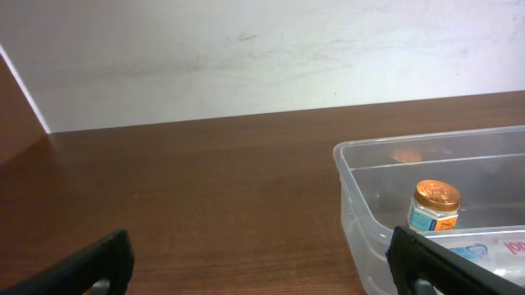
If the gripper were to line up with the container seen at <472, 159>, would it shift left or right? Right.
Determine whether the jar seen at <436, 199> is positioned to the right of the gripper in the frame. Yes.
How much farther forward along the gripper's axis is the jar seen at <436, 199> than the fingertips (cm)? 14 centimetres.
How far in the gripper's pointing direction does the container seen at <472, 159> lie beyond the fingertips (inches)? 7 inches.
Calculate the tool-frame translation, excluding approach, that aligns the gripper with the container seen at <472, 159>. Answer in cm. 23 centimetres right and 7 centimetres down.
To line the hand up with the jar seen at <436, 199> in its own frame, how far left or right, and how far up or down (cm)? 17 centimetres right and 9 centimetres down.
